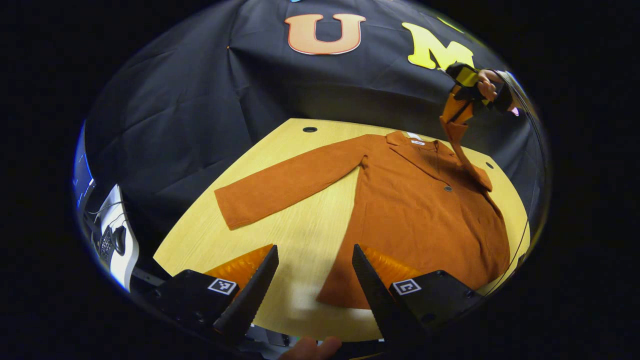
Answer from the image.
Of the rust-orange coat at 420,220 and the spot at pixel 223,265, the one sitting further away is the rust-orange coat at 420,220.
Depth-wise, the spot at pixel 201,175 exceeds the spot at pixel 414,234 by 15.1 inches.
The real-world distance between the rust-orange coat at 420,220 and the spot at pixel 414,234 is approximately 1.5 inches.
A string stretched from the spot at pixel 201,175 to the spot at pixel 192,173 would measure 2.0 inches.
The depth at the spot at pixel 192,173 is 22.1 inches.
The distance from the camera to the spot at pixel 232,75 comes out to 17.8 inches.
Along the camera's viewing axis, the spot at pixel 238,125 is 23.9 inches out.
